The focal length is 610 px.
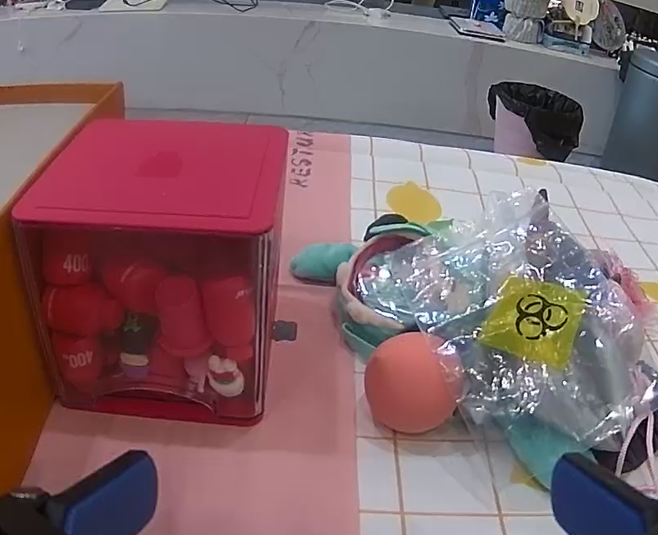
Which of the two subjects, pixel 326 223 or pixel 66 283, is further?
pixel 326 223

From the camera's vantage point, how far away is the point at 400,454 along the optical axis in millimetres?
302

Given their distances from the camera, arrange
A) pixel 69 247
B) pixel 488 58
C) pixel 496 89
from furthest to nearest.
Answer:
1. pixel 488 58
2. pixel 496 89
3. pixel 69 247

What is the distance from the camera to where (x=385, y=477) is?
290 mm

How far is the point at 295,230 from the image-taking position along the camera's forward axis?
0.471 m

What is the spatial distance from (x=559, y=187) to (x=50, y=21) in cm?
160.4

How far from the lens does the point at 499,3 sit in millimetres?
1762

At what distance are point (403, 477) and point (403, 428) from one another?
27 mm

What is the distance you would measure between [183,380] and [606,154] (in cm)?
172.4

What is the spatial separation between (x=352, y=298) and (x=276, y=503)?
0.454 feet

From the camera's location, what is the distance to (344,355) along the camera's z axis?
360 millimetres

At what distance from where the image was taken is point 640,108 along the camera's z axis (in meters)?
1.532

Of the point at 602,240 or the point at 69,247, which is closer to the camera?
the point at 69,247

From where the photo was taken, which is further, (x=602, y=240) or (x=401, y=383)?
(x=602, y=240)

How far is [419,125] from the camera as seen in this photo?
177.3 centimetres

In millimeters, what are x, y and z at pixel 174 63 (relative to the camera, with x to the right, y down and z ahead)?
(-449, -593, 1679)

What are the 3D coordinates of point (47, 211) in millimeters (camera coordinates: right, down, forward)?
(-122, -26, 247)

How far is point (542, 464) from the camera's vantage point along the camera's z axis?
28.7 cm

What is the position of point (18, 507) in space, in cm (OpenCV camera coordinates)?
(-4.9, 3.7, 8.3)

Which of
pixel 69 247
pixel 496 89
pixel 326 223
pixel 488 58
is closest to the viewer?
pixel 69 247

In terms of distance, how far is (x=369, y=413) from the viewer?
0.325 meters

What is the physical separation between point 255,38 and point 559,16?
3.035 feet

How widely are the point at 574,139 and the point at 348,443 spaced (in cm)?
133.4
